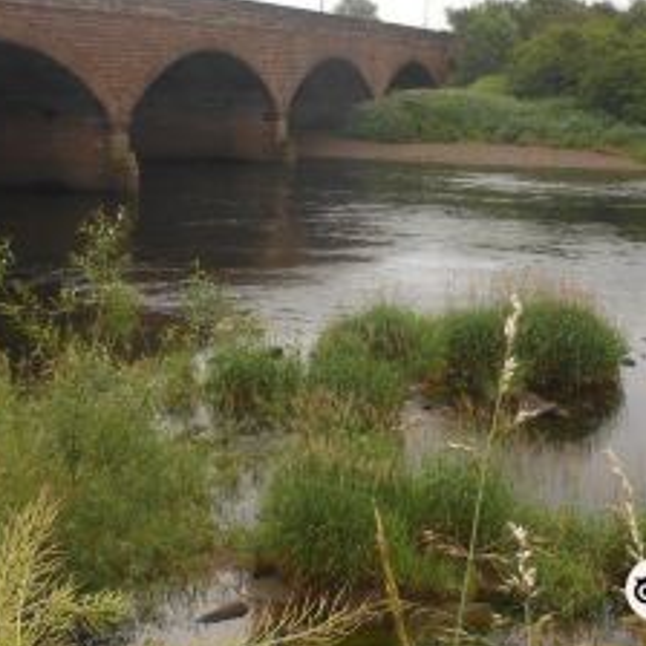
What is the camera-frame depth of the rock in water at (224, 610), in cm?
696.1
